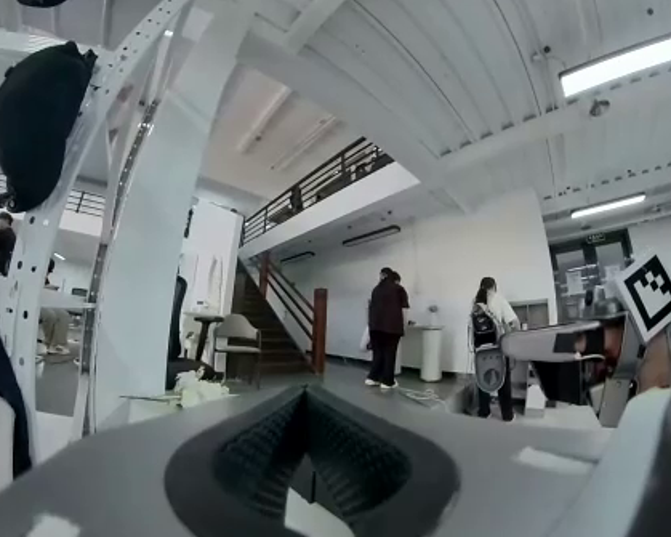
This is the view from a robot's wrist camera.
estimated 3D distance, the white rack at <127, 181> to the spot at <349, 167>: 3.80 m
the white rack at <127, 181> camera range: 0.63 m
the spot at <385, 241> camera range: 4.30 m
closest between the spot at <415, 366> and the spot at <506, 162>: The spot at <506, 162>
the spot at <249, 140> farther than the spot at <349, 167> by: 1.38 m
the spot at <425, 96> or the spot at <375, 266> nearer camera: The spot at <425, 96>
Euclidean distance the spot at <506, 162> to the spot at <385, 241>: 2.27 m
